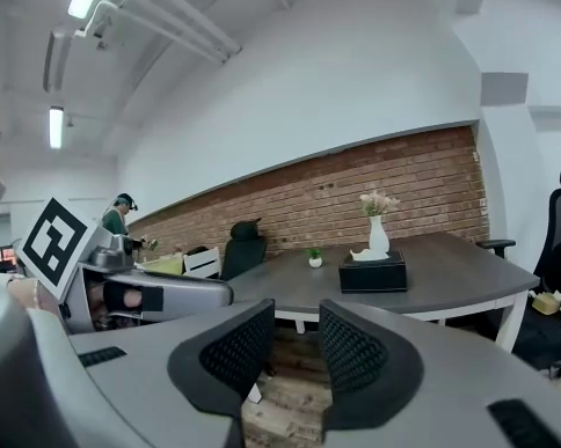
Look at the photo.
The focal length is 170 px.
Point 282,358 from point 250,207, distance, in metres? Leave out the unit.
1.259
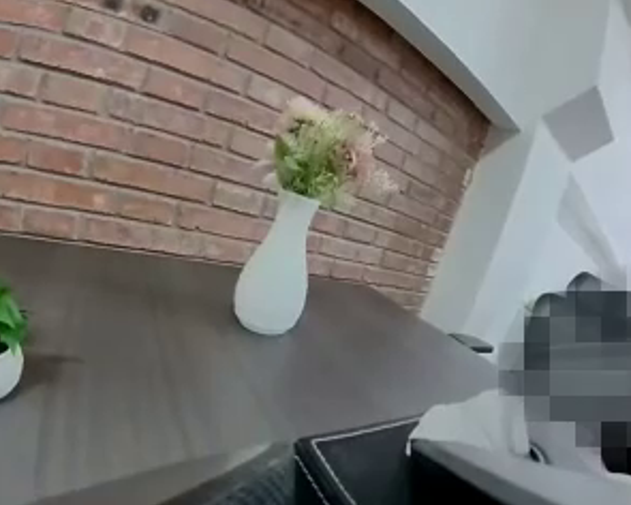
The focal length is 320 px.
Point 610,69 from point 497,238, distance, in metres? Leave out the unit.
0.744
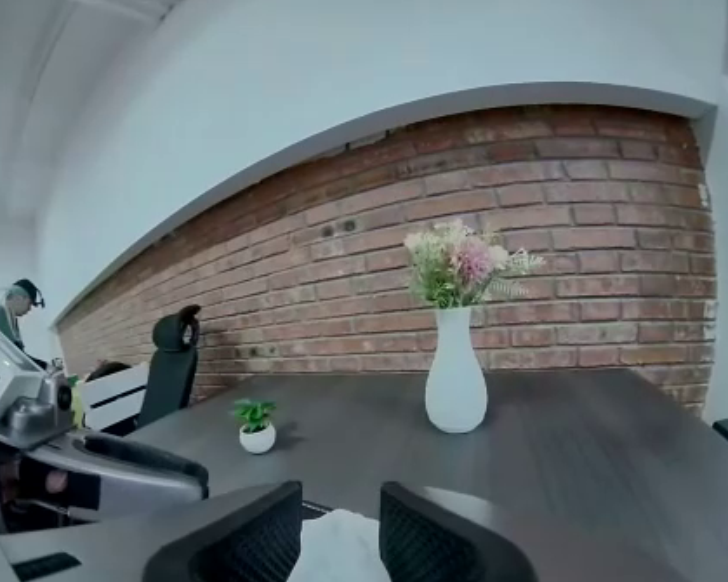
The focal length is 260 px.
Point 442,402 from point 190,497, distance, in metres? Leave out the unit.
0.371
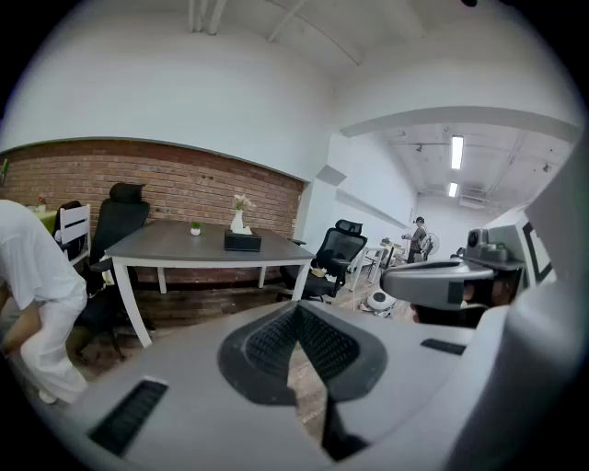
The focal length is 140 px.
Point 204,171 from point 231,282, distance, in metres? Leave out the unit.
1.231
